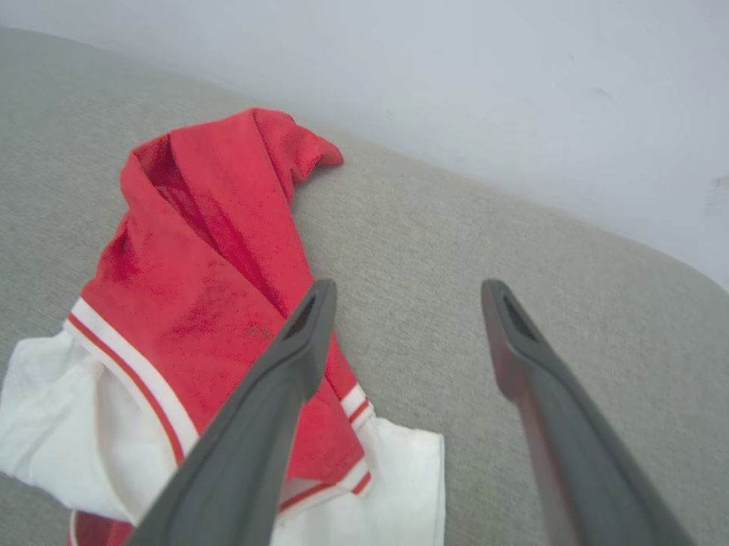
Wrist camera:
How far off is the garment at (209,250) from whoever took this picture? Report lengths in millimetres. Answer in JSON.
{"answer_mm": 248}
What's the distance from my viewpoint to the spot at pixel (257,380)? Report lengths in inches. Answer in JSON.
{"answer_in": 3.1}
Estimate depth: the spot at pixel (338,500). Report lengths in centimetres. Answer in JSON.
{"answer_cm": 19.8}
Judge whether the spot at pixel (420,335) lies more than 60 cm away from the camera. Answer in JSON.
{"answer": false}
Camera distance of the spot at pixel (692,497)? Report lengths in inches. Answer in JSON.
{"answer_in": 8.2}
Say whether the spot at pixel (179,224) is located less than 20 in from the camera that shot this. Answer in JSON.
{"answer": true}
